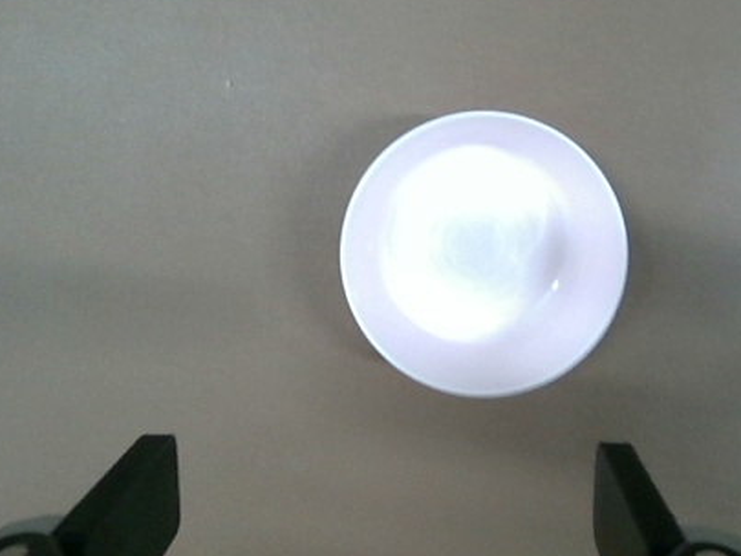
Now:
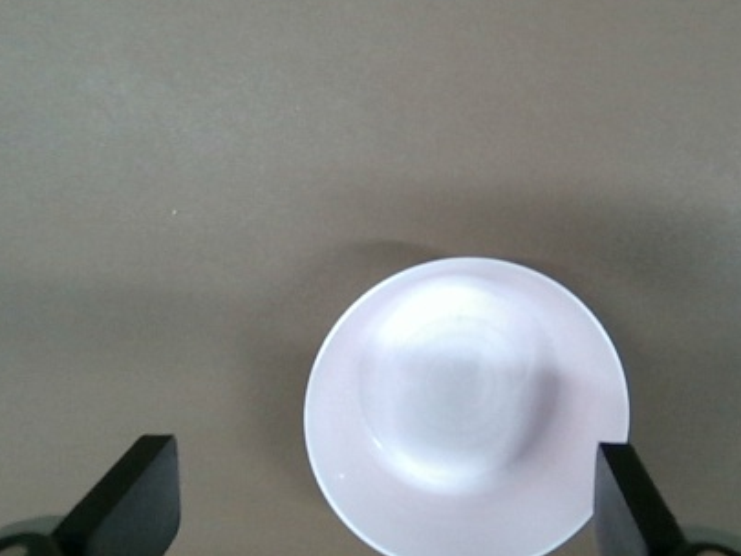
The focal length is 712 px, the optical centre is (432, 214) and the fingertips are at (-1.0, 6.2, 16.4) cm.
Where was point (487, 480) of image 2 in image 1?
[504, 330]
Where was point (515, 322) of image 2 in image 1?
[526, 179]
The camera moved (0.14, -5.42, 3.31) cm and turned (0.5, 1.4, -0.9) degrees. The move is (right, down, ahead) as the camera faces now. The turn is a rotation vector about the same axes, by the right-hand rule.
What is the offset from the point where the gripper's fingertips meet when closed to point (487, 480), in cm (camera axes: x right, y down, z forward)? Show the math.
In image 1: (504, 330)
Lens distortion: small
Without the rotation = (504, 330) rotated by (-0.5, -1.4, 0.9) degrees = (485, 337)
Shift in y = 337 - 480 = -143 px
Pixels from centre = 337 - 214 = 123 px
Depth = (focal length * move down - pixels from centre * move ahead) / shift = (712 * (-5.42) - 123 * 3.31) / (-143) = (-3859.04 - 407.13) / (-143) = -4266.17 / (-143) = 29.8 cm
Right of the camera = (x - centre x) * depth / focal length = (487 - 432) * 29.8 / 712 = 2.3 cm
Down from the camera = (y - centre y) * depth / focal length = (480 - 214) * 29.8 / 712 = 11.1 cm
Offset = (right, down, depth) - fingertips = (2.3, 11.1, 29.8) - (-1.0, 6.2, 16.4) = (3.3, 4.9, 13.4) cm
Between the fingers? no
